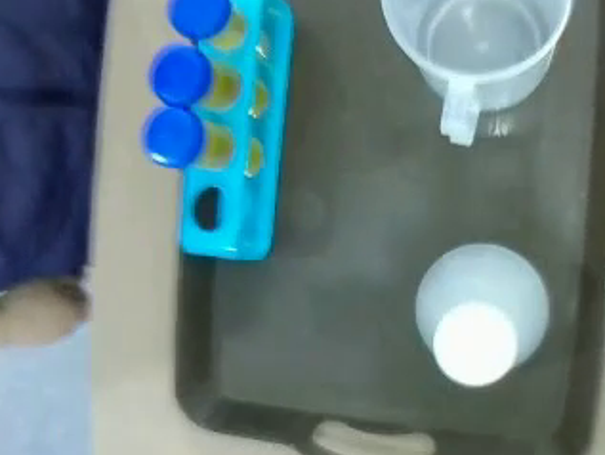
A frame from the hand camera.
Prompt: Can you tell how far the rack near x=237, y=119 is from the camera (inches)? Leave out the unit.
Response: 16.7

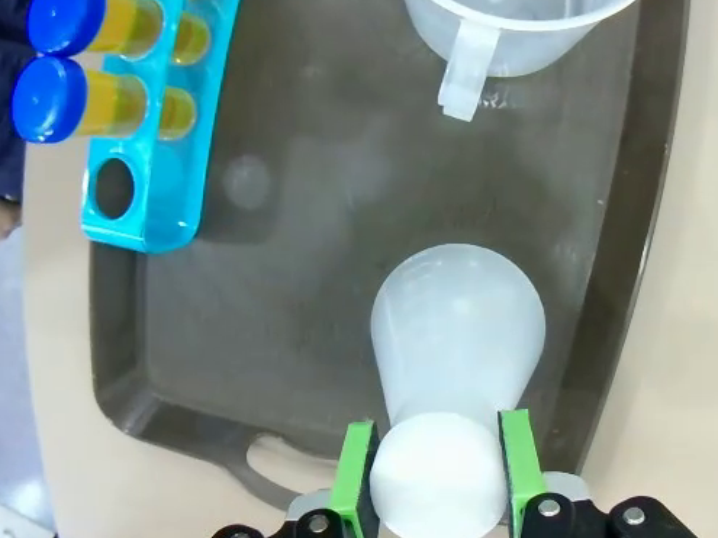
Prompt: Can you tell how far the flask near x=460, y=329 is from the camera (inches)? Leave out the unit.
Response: 7.3

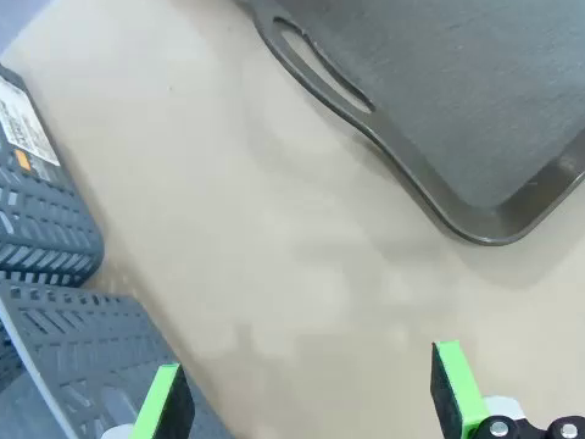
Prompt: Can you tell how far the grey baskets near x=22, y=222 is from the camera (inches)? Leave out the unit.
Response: 7.5

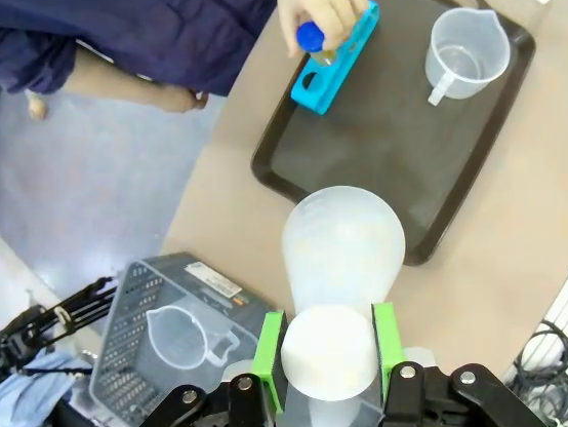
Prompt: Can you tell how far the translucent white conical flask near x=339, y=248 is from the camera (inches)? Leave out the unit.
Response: 7.3

